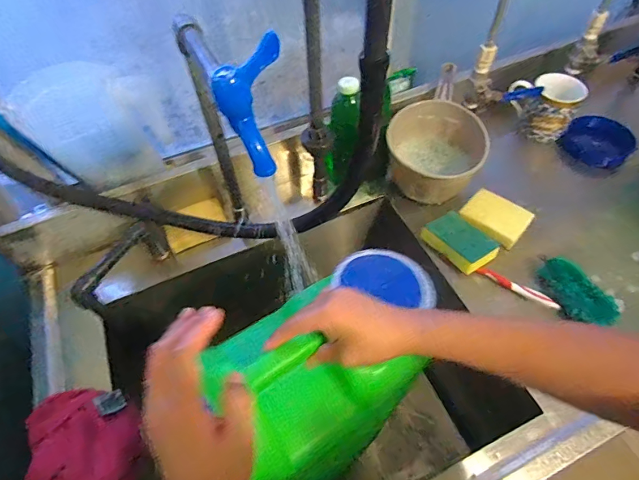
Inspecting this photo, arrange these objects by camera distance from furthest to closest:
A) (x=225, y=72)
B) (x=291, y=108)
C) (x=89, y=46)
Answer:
(x=291, y=108) → (x=89, y=46) → (x=225, y=72)

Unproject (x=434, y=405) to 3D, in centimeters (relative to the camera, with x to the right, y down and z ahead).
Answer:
(24.3, 34.5, 83.8)

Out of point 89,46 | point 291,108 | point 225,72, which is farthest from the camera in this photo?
point 291,108

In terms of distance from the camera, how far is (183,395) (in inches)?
10.67

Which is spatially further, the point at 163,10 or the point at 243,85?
the point at 163,10

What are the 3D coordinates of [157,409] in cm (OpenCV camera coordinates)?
(-10.9, 11.5, 27.7)

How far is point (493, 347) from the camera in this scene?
35.4cm

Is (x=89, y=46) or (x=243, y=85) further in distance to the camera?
(x=89, y=46)

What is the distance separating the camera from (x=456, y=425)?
2.681ft

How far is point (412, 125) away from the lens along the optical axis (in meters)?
0.762

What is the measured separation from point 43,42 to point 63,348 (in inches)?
17.52

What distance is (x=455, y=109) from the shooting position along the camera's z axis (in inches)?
29.43

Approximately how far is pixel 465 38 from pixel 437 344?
1.565 m

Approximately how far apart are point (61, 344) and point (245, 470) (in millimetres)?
480

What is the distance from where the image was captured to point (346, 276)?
466 mm

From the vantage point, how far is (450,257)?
0.645 metres

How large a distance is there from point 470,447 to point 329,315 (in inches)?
23.58

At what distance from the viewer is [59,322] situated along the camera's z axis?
63.7 cm

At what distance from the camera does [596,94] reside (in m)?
0.989

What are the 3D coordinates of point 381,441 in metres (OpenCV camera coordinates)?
(0.130, 0.414, 0.831)

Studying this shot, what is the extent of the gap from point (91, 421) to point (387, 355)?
0.395 meters

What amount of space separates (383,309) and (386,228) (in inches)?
15.29

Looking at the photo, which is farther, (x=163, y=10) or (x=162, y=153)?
(x=162, y=153)
